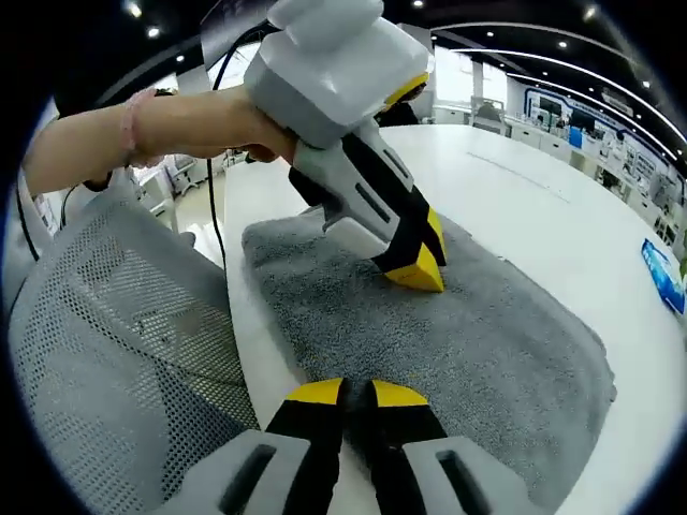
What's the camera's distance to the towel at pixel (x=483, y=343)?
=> Around 12.9 centimeters.
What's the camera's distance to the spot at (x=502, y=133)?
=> Around 175.9 centimeters.
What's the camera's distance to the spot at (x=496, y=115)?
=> Around 167.9 centimeters.
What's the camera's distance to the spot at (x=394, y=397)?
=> Around 8.4 centimeters.
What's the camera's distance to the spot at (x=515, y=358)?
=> Around 11.8 centimeters.
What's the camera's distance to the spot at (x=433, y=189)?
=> Around 30.7 centimeters.
